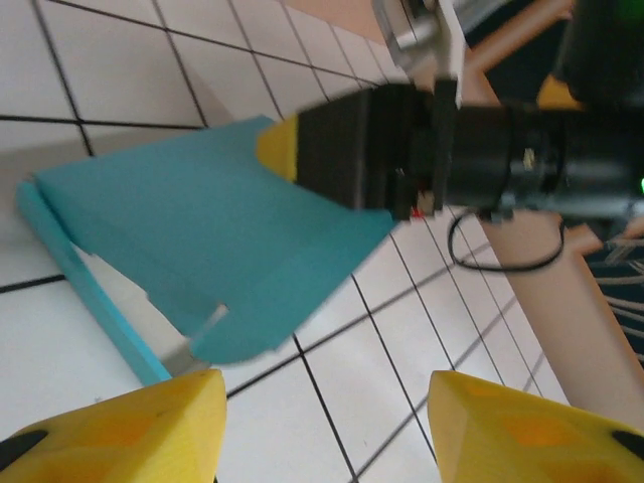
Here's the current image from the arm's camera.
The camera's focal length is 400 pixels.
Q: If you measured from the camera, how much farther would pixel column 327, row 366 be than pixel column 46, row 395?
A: Pixel column 327, row 366 is 5.1 inches farther back.
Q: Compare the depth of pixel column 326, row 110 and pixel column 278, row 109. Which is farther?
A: Pixel column 278, row 109 lies farther out.
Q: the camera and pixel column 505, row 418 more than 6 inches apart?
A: No.
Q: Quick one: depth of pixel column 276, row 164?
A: 8.2 inches from the camera.
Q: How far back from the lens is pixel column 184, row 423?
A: It's roughly 2.7 inches from the lens.
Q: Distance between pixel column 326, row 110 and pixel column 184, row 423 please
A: roughly 6.1 inches
